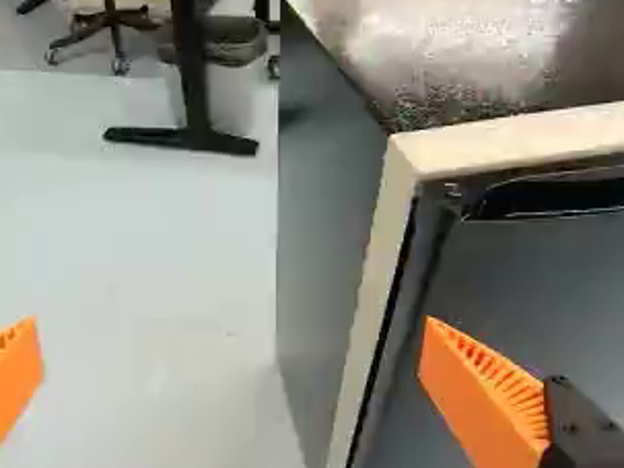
(1) In this image, is the dark fridge door at x=585, y=324 over 100cm away from the camera? (Y/N)
Solution: N.
(2) In this image, is the cabinet at x=320, y=201 over 100cm away from the camera? (Y/N)
Solution: N.
(3) In this image, is the surface at x=398, y=436 over 30cm away from the camera? (Y/N)
Solution: Y.
(4) In this image, is the surface at x=443, y=128 over 20cm away from the camera? (Y/N)
Solution: Y.
(5) In this image, is the surface at x=476, y=215 over 62cm away from the camera? (Y/N)
Solution: N.
(6) In this image, is the pale strip at x=375, y=304 over 24cm away from the camera? (Y/N)
Solution: Y.
(7) Pick the farther one: the surface at x=40, y=69 or the surface at x=382, y=135. Answer in a sentence.
Solution: From the camera's viewpoint, the farther of the surface at x=40, y=69 and the surface at x=382, y=135 is the surface at x=40, y=69.
